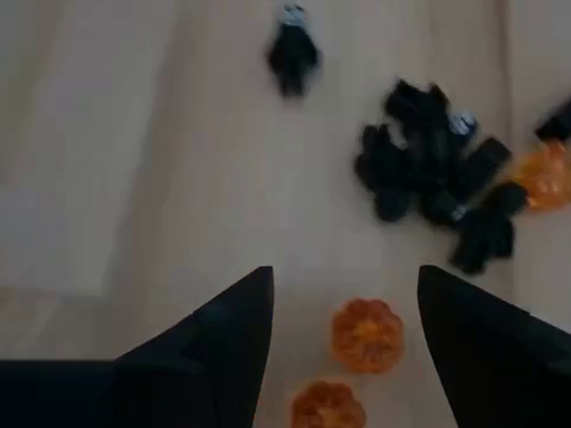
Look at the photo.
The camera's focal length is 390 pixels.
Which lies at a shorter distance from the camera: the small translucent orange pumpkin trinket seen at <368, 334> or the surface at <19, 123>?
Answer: small translucent orange pumpkin trinket seen at <368, 334>
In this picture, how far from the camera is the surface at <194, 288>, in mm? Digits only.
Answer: 131
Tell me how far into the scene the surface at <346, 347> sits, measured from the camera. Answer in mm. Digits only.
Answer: 119
